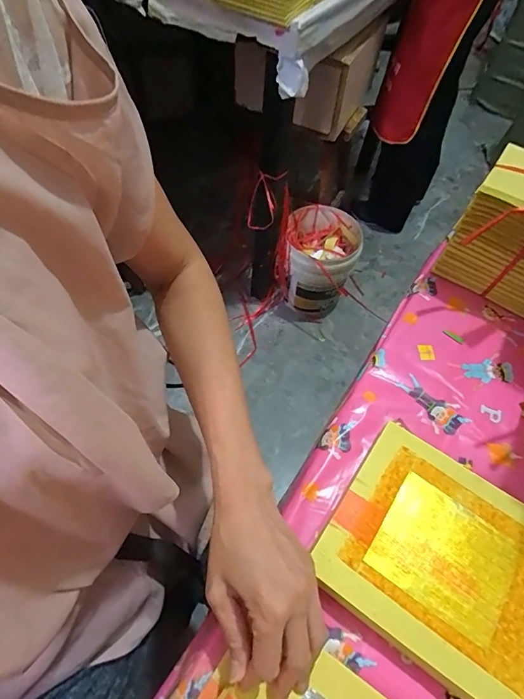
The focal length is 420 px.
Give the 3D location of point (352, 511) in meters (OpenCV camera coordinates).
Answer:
(0.079, 0.141, 0.370)

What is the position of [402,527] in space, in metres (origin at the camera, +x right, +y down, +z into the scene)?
(0.121, 0.153, 0.365)

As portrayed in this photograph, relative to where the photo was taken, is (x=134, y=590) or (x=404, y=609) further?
(x=134, y=590)

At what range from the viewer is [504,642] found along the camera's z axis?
0.328 m

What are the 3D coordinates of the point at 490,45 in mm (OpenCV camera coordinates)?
(1109, -1479, 2061)

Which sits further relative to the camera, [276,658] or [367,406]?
[367,406]

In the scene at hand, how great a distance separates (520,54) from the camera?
72.02 inches

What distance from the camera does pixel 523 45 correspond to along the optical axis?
182.2 cm

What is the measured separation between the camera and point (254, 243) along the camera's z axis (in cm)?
135.7

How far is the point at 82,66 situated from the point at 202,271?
191mm

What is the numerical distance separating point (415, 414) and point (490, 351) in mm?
132

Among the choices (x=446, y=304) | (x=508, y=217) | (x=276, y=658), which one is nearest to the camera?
(x=276, y=658)

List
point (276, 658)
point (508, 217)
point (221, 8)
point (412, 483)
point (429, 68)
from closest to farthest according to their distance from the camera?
1. point (276, 658)
2. point (412, 483)
3. point (508, 217)
4. point (221, 8)
5. point (429, 68)

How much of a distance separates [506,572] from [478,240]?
1.128 ft

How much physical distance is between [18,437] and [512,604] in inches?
15.10

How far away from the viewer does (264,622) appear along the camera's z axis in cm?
28.0

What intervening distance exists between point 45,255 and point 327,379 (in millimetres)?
1161

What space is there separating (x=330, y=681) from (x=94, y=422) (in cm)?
27.1

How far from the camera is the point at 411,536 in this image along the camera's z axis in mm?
361

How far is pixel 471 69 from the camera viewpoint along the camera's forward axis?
2162mm

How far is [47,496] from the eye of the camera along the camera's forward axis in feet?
0.813

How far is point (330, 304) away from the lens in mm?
1454

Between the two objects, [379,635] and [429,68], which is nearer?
[379,635]
